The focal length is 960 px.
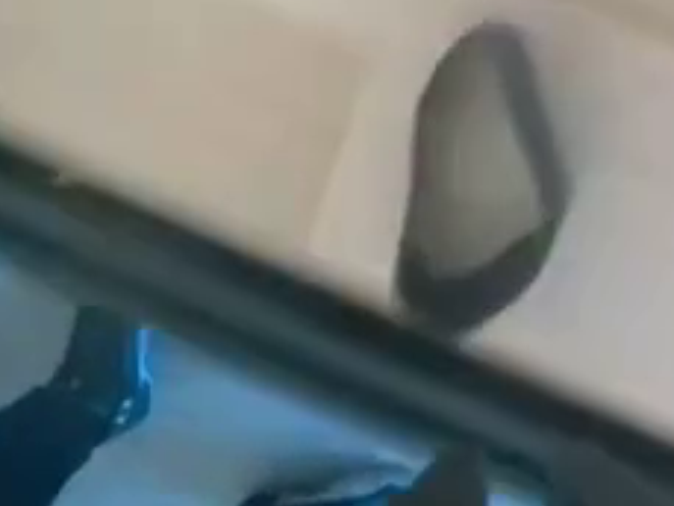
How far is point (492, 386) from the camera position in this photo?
194mm

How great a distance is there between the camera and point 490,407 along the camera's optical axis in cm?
19.3

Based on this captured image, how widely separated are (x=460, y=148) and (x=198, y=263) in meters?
0.068

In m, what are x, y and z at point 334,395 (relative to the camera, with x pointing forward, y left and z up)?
(0.203, 0.000, -0.031)

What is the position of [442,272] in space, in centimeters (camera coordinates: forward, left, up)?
(17.0, -1.9, -0.4)

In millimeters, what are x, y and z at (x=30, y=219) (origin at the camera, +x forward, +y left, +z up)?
(211, 64, 7)

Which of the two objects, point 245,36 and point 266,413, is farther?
point 266,413

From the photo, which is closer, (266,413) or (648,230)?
(648,230)

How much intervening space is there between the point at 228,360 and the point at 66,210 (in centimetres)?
4.6

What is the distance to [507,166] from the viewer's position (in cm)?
16.1

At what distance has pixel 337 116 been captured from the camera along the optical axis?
185 millimetres

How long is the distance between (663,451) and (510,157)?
0.074m

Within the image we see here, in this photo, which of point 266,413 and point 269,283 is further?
point 266,413

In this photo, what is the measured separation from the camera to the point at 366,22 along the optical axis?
17.7cm

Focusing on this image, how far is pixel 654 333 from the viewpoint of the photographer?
18.1 cm

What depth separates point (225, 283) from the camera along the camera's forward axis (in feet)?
0.673

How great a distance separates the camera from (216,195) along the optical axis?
7.86 inches

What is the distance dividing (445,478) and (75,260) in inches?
5.69

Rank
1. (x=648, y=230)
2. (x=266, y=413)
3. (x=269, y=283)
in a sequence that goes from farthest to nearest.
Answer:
(x=266, y=413) → (x=269, y=283) → (x=648, y=230)

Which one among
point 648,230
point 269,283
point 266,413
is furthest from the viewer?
point 266,413

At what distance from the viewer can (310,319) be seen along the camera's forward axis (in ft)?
0.663

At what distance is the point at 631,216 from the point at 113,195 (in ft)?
0.351

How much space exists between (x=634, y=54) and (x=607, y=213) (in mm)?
29
